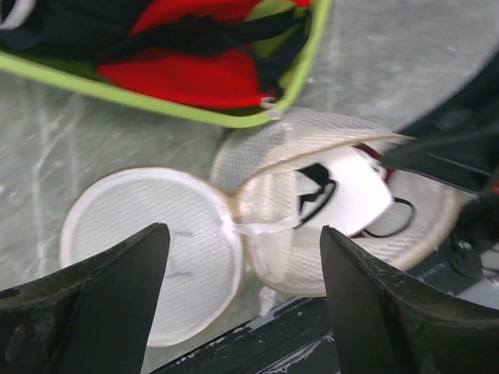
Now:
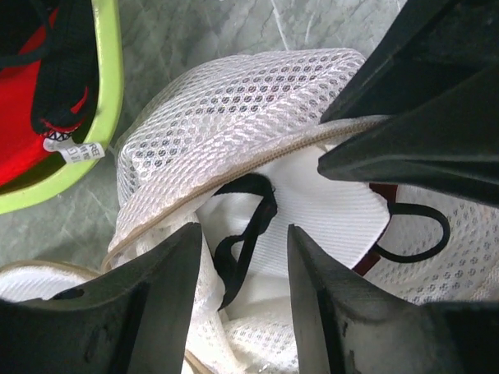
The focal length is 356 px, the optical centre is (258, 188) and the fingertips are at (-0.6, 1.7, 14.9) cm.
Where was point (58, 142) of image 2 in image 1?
[268, 102]
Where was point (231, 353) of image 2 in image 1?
[288, 264]
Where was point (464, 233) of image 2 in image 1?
[421, 217]
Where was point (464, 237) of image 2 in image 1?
[420, 219]
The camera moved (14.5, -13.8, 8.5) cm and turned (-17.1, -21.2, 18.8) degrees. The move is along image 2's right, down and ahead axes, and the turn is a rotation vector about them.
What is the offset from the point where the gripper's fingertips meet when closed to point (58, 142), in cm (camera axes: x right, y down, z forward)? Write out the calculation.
In image 1: (268, 102)
Lens distortion: small
With the camera's turn undone = (268, 102) rotated by (17.1, 21.2, -18.8) degrees = (361, -57)
Shift in x = 361 - 58 = 303 px
Pixels from centre = 361 - 258 = 103 px
Depth = (focal length × move right - pixels from centre × move ahead) / shift = (356 × 14.5 - 103 × 8.5) / 303 = (5162 - 875.5) / 303 = 4286.5 / 303 = 14.1 cm
Right of the camera = (x - centre x) × depth / focal length = (58 - 258) × 14.1 / 356 = -7.9 cm
Down from the camera = (y - centre y) × depth / focal length = (142 - 188) × 14.1 / 356 = -1.8 cm
From the fingertips = (right, down, depth) - fingertips = (-7.9, -1.8, 14.1) - (-0.6, 1.7, 14.9) = (-7.3, -3.5, -0.8) cm
Is that point where the fingertips would close? no
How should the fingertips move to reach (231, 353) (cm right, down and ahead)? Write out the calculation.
In image 1: (288, 264)
Lens distortion: small
With the camera's turn undone = (288, 264) rotated by (17.1, 21.2, -18.8) degrees = (437, 121)
Shift in y = 121 - 353 = -232 px
Pixels from centre = 121 - 188 = -67 px
Depth = (focal length × move down - pixels from centre × move ahead) / shift = (356 × (-13.8) - (-67) × 8.5) / (-232) = (-4912.8 - (-569.5)) / (-232) = -4343.3 / (-232) = 18.7 cm
Right of the camera = (x - centre x) × depth / focal length = (231 - 258) × 18.7 / 356 = -1.4 cm
Down from the camera = (y - centre y) × depth / focal length = (353 - 188) × 18.7 / 356 = 8.7 cm
From the fingertips = (right, down, depth) - fingertips = (-1.4, 8.7, 18.7) - (-0.6, 1.7, 14.9) = (-0.8, 7.0, 3.8) cm
Is that point where the fingertips would close? no
